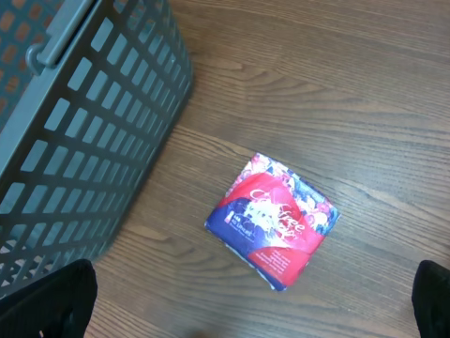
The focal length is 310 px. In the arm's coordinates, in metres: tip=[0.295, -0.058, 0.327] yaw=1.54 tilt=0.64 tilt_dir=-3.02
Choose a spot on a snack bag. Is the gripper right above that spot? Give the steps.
Snack bag: pixel (272, 220)
Where the gripper would land: (274, 237)
Offset right in the picture ≈ -0.003 m
Offset up in the picture ≈ 0.021 m
Picture right, in the arm's axes = (cos(yaw), sin(yaw)) = (cos(1.54), sin(1.54)) = (0.031, 1.000)
Picture up, in the arm's axes = (-sin(yaw), cos(yaw)) = (-1.000, 0.031)
Move = offset right * picture right + offset up * picture up = -0.003 * (0.031, 1.000) + 0.021 * (-1.000, 0.031) = (-0.021, -0.002) m
Target = tip + move = (0.295, -0.058) + (-0.021, -0.002) = (0.274, -0.060) m
Distance to move = sqrt((-0.021)^2 + (-0.002)^2) = 0.021 m
Lined up (within 0.02 m)? 0.021 >= 0.02, so no
